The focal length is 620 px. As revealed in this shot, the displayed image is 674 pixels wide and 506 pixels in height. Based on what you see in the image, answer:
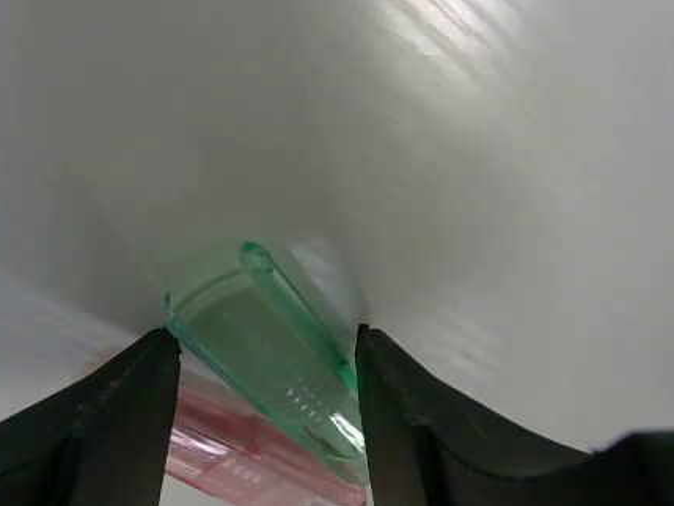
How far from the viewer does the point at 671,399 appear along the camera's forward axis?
0.590 feet

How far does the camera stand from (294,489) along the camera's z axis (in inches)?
6.29

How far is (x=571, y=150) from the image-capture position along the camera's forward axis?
0.132 m

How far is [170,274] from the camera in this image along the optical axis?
0.447ft

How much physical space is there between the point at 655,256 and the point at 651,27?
0.182ft

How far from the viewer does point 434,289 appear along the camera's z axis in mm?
148

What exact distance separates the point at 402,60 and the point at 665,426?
14.0cm

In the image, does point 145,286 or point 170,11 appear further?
point 145,286

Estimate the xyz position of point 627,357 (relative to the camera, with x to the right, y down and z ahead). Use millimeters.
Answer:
(77, 28, 168)

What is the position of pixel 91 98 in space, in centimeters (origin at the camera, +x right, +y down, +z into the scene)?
(-4.6, -2.9, 11.3)

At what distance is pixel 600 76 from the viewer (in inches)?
4.87

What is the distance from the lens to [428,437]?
81 mm

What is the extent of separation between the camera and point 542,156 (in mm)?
132

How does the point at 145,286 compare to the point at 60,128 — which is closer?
the point at 60,128

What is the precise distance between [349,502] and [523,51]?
0.396 ft

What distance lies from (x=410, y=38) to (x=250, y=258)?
5.5 cm

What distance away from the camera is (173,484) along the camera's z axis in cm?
17.6

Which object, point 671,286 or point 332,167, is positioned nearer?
point 332,167

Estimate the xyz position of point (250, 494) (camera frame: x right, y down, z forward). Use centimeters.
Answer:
(-2.3, 6.4, 15.9)

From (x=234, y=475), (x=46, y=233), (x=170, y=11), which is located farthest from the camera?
(x=234, y=475)

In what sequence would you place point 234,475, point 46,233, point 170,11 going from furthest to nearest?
point 234,475
point 46,233
point 170,11

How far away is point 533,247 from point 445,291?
0.88 inches

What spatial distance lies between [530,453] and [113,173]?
92 millimetres
